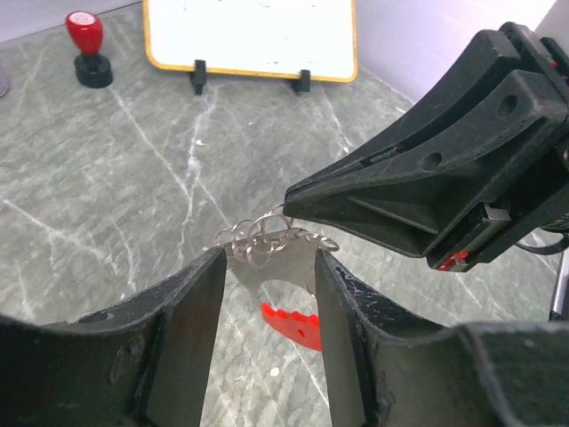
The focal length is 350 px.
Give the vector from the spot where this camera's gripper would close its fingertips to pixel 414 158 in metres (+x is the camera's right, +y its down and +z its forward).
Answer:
(0.055, -0.043, -0.001)

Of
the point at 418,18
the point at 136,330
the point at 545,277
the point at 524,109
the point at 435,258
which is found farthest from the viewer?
the point at 418,18

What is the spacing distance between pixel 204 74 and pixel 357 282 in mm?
405

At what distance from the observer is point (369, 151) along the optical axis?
0.17m

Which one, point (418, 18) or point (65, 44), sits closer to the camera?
point (65, 44)

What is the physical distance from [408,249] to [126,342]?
15.9cm

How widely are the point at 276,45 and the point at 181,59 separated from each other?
0.429 ft

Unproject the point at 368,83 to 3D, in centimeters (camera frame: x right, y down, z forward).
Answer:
(14.2, -22.1, 57.9)

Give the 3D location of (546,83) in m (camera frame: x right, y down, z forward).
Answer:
(0.090, -0.046, 0.118)

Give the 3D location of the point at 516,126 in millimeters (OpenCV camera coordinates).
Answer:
(78, -30, 116)

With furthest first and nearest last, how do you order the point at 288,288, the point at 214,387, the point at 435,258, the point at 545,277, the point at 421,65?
the point at 421,65
the point at 545,277
the point at 288,288
the point at 214,387
the point at 435,258

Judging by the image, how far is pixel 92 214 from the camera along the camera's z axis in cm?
33.1

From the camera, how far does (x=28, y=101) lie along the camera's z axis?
1.253 feet

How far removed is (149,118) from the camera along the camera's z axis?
41.4 centimetres

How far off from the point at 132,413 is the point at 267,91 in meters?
0.48

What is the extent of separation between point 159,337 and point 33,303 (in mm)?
272

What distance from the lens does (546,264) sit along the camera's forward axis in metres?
0.46

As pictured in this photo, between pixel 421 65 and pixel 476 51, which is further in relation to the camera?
pixel 421 65

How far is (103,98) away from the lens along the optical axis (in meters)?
0.41

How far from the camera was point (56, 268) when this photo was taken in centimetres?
29.7

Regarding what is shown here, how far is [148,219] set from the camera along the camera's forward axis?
0.34 meters

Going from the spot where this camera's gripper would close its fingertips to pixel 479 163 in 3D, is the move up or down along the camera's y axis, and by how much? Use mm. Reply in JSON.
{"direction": "up", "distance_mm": 40}

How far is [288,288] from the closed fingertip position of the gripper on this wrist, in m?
0.20

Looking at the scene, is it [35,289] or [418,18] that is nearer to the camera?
[35,289]

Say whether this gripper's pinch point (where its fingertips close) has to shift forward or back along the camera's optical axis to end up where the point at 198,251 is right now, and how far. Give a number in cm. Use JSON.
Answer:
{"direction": "forward", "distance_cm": 19.0}

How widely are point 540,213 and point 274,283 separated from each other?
243 mm

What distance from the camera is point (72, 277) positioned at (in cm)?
29.7
